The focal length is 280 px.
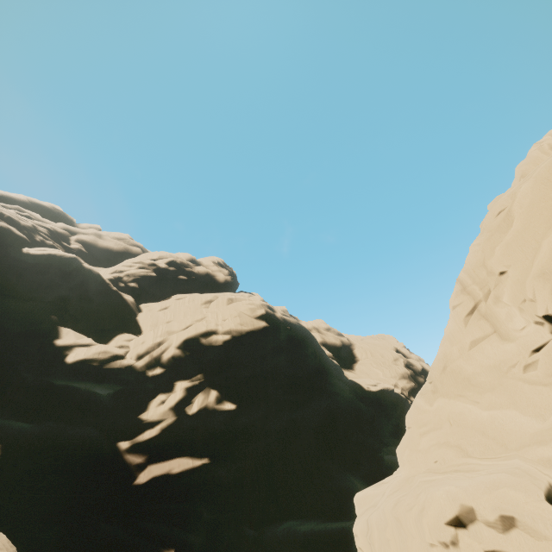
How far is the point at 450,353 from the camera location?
16.4 metres

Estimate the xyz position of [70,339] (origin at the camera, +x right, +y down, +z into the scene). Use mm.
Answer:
(-26528, 8175, 35594)

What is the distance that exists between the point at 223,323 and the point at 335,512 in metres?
27.2

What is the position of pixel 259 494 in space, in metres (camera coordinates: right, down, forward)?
(-1.90, 24.74, 31.23)

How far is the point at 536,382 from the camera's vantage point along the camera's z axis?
12.8 m

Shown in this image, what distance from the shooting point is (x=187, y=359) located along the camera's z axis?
37406 millimetres

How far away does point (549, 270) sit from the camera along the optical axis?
12570mm

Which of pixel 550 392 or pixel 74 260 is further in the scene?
pixel 74 260

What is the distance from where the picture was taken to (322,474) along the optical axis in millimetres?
36562

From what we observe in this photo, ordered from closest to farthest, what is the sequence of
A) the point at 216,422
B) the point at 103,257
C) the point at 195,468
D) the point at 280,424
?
the point at 195,468 → the point at 216,422 → the point at 280,424 → the point at 103,257

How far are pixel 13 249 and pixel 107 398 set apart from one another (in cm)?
3213

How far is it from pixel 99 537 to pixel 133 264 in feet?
153

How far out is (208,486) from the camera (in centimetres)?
3034

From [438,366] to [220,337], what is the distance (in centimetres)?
2863

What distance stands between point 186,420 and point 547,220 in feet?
123

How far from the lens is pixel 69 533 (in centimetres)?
2094

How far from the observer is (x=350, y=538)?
3347 centimetres

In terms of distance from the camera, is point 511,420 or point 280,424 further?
point 280,424

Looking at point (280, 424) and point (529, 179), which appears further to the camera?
point (280, 424)

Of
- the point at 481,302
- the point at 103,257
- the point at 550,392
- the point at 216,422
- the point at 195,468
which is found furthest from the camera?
the point at 103,257

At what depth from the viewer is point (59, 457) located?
24.3 metres

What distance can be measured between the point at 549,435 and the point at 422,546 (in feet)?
21.7

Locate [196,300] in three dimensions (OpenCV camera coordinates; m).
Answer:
(-14.55, 4.48, 50.34)
